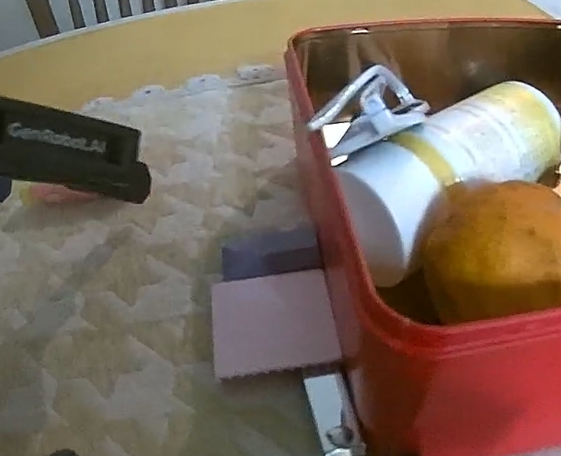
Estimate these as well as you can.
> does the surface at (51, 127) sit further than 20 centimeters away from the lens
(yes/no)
No.
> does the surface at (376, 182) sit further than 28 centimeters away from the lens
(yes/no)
No.
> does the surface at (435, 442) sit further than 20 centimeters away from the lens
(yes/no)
No.
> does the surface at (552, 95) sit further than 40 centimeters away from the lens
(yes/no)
No.
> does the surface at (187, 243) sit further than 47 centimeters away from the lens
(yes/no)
No.
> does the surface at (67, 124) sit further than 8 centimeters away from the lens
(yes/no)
Yes.
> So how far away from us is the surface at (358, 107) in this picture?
18.8 centimeters.
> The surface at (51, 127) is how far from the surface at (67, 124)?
0.7 centimeters.
